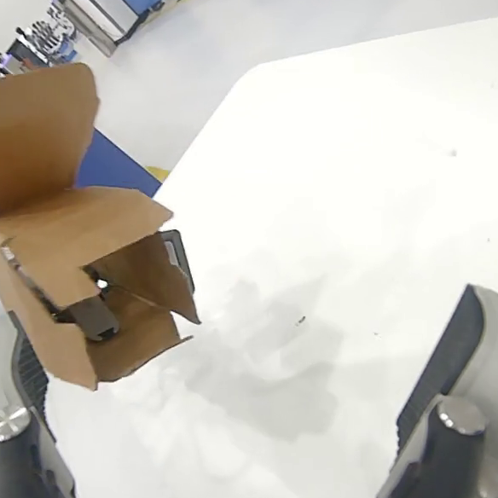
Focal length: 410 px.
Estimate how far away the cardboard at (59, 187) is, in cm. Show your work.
Actual span ≈ 16.8 cm
Opposite edges: (18, 75), (129, 373)
Span in the image = sqrt((129 - 18)^2 + (373 - 75)^2) = 318 px
Distance from the camera = focal length * actual span / span in the image = 410 * 16.8 / 318 = 21.7 cm
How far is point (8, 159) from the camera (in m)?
0.214
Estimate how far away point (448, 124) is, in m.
0.399
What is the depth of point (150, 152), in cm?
296.3
